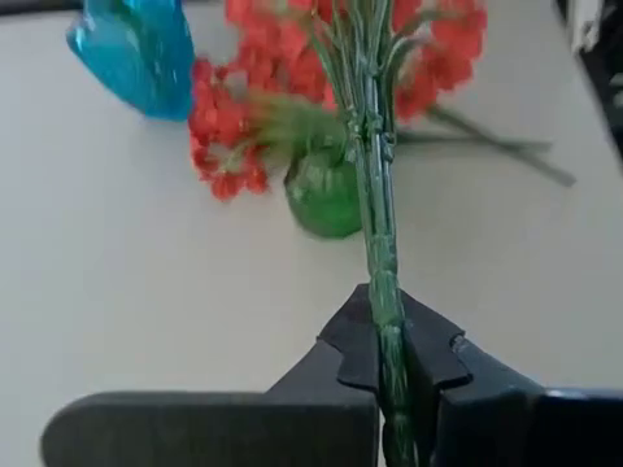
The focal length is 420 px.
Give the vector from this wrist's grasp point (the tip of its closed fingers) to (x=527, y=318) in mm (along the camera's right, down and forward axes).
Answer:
(132, 38, 170)

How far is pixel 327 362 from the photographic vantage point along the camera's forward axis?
66mm

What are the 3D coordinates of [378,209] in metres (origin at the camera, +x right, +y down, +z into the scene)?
(0.017, -0.006, 0.108)

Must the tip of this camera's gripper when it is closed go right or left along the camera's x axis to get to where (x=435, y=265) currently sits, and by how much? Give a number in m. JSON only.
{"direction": "right", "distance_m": 0.074}

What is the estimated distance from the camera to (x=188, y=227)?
33.8 cm

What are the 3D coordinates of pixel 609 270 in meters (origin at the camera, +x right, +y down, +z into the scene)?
(0.212, 0.026, 0.285)

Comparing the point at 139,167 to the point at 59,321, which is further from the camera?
the point at 139,167

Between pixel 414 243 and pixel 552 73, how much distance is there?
8.26 inches

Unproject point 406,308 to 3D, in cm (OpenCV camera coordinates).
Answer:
(2.0, 1.6, 8.7)

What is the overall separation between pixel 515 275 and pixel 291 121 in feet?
0.683

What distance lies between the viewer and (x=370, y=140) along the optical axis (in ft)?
0.387

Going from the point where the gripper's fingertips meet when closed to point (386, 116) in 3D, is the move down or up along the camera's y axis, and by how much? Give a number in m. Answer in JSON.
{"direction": "up", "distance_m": 0.054}

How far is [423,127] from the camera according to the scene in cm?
35.2

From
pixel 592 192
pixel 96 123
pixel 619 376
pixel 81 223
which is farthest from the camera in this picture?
pixel 96 123

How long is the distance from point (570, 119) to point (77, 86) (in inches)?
17.76

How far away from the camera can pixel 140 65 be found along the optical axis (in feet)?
1.052

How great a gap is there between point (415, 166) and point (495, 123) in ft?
0.264

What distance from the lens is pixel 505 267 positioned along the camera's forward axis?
295mm

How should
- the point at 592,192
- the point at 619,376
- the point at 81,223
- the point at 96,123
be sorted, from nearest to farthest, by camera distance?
the point at 619,376 < the point at 592,192 < the point at 81,223 < the point at 96,123

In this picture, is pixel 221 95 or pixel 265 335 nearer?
pixel 265 335

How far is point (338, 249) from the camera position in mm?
315

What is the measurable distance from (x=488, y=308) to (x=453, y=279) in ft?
0.100

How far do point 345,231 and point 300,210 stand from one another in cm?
3.9

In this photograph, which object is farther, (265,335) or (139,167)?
(139,167)

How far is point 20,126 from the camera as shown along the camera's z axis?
40.1 cm

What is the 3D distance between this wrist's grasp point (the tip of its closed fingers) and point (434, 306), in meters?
0.197

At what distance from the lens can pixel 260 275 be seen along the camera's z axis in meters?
0.314
